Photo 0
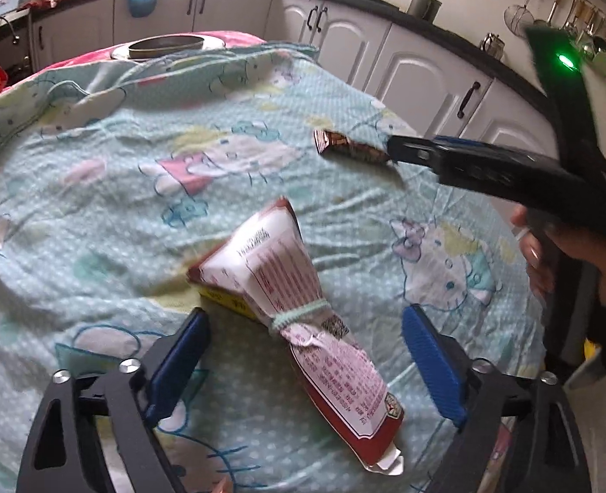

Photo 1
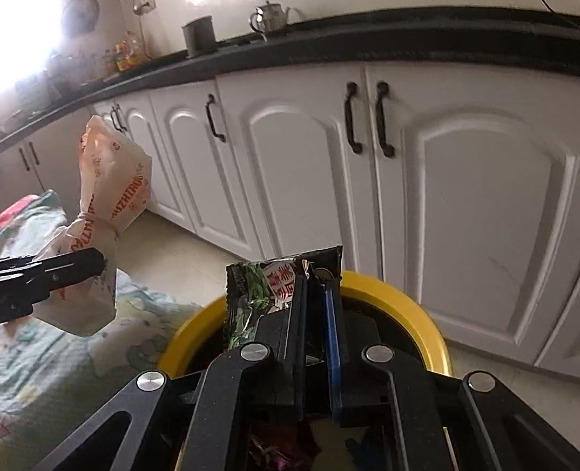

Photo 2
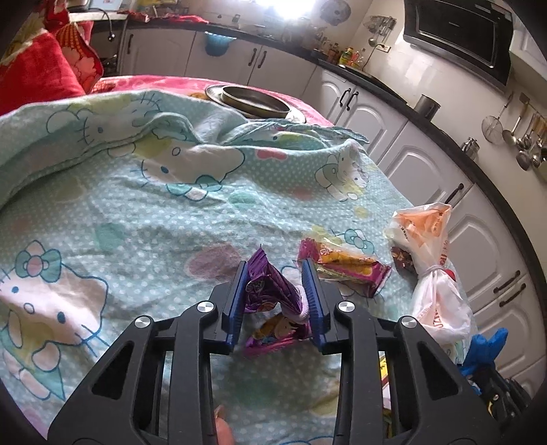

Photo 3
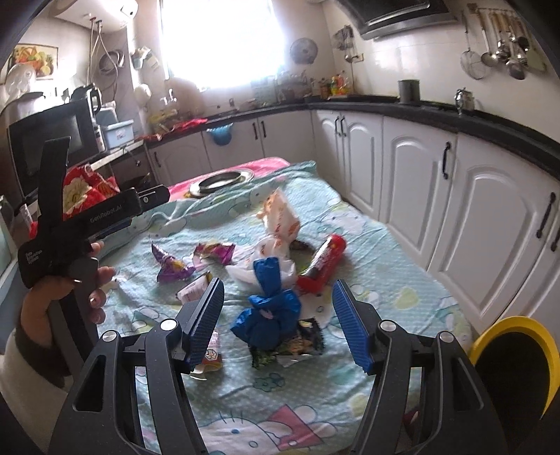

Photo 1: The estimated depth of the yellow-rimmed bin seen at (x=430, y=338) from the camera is 265 millimetres.
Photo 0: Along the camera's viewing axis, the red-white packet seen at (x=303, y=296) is 112 millimetres out.
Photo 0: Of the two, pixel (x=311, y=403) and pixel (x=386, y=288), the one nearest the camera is pixel (x=311, y=403).
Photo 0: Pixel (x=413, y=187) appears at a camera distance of 233 millimetres.
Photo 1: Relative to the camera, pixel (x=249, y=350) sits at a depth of 82 millimetres.
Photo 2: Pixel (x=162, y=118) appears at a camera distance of 165 millimetres.
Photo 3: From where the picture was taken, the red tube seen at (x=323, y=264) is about 260 millimetres away.
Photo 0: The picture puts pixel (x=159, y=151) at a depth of 171 millimetres.
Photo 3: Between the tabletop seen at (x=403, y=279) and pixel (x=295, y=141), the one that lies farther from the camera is pixel (x=295, y=141).
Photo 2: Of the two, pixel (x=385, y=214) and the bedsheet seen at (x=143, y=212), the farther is pixel (x=385, y=214).
